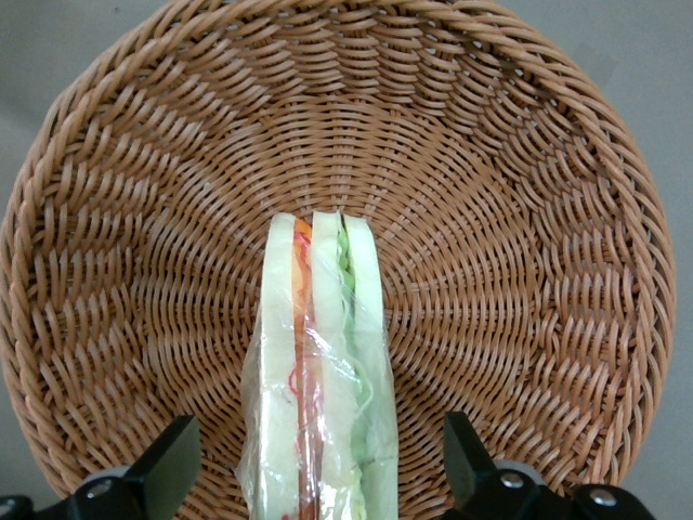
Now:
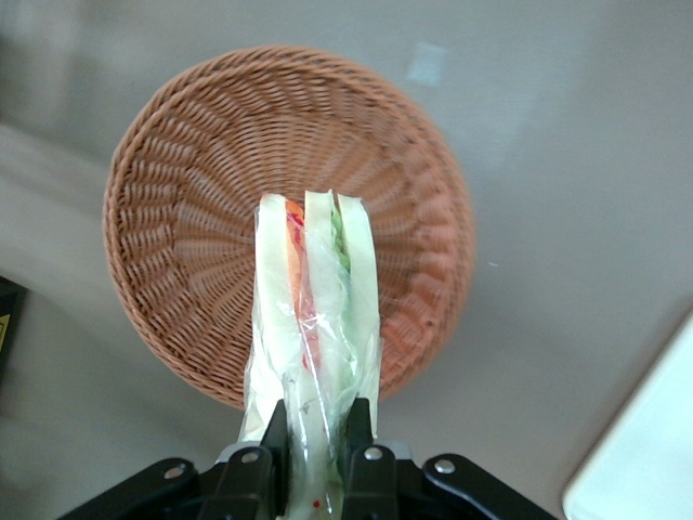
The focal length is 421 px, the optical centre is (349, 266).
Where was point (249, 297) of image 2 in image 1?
[247, 390]
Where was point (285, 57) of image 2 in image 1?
out of view
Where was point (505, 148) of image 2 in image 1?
[676, 214]
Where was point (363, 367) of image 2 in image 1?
moved
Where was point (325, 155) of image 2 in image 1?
[417, 177]
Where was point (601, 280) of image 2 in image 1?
out of view
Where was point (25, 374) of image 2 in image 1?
out of view
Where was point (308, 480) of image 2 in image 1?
out of view
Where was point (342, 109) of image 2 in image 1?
[466, 109]
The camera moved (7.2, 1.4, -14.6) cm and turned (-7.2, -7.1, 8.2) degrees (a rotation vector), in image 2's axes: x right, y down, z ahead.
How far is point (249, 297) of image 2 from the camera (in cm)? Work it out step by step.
Same point in image 1: (247, 390)
Lens distortion: small
Corrected for the turn = (247, 390) rotated by (7.2, 7.1, -8.2) degrees = (317, 341)
Disparity in x = 317 - 249 = 68 px
Pixels from centre = 317 - 349 = -32 px
Depth = (focal length * move right - pixels from centre * move ahead) / disparity = (421 * 7.2 - (-32) * (-14.6)) / 68 = (3031.2 - 467.2) / 68 = 2564 / 68 = 37.7 cm
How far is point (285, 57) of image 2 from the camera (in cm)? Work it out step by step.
Same point in image 1: out of view, so can't triangulate
Estimated depth: about 29.4 cm
